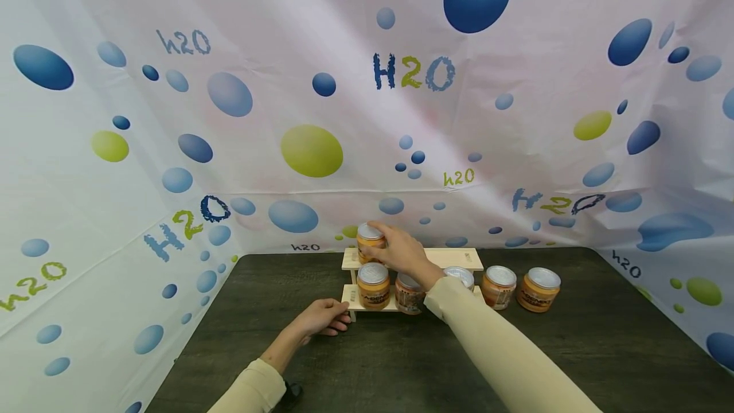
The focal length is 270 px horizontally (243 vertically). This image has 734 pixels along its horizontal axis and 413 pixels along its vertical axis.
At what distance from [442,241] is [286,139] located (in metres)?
0.48

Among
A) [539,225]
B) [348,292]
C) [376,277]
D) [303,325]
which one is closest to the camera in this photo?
[303,325]

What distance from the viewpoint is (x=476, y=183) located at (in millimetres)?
603

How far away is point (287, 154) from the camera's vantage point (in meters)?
0.54

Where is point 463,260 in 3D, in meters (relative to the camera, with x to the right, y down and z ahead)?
(0.206, 0.131, 0.584)

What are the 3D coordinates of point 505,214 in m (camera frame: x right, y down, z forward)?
(0.340, 0.023, 0.664)

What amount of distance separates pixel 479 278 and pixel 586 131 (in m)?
0.37

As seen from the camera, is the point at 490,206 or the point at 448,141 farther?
the point at 490,206

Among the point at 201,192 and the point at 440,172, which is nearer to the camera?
the point at 440,172

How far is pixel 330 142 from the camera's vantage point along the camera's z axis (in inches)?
20.31

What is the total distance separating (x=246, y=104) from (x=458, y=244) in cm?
61.6

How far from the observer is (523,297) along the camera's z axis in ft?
1.93

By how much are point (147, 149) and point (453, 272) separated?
2.092 ft

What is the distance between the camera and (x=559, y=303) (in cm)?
60.8

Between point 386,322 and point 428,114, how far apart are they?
0.48 metres

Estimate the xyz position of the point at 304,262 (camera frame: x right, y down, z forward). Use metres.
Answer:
(-0.178, 0.174, 0.754)

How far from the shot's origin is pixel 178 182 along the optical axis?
575 millimetres

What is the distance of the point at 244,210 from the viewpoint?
2.179 feet

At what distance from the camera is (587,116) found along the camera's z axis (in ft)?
1.50

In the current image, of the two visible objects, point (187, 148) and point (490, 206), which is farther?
point (490, 206)

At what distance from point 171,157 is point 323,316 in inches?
18.31

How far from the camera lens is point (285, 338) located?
439mm

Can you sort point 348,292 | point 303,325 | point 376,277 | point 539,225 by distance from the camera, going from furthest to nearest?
point 539,225
point 348,292
point 376,277
point 303,325
